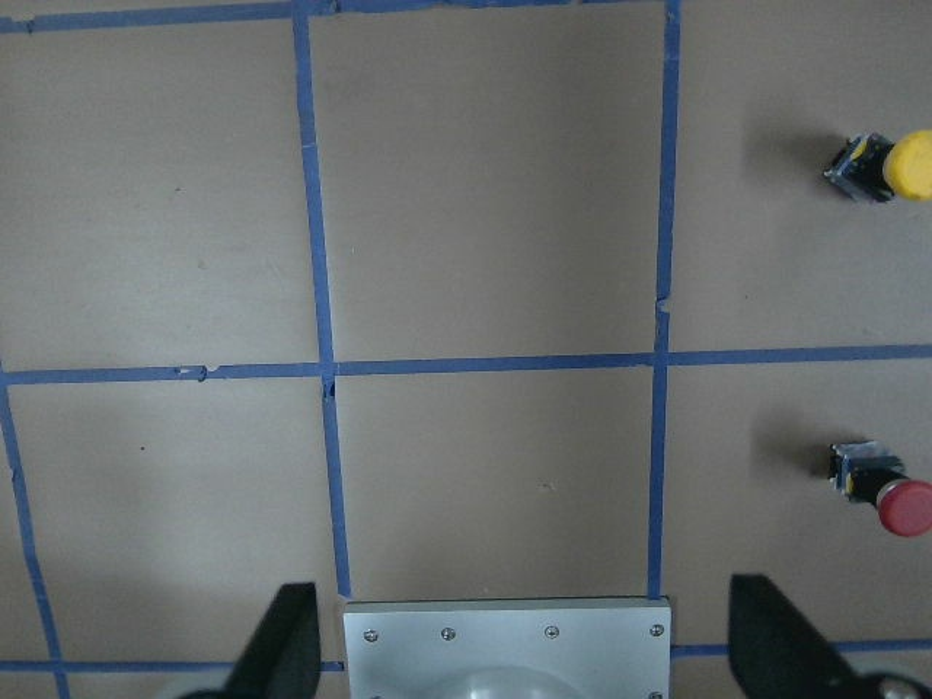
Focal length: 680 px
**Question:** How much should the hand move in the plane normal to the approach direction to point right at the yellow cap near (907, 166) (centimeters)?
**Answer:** The gripper should go 23.0 centimeters to the right and 13.4 centimeters up.

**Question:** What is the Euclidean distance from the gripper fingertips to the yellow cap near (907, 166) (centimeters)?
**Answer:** My estimate: 35.1 centimeters.

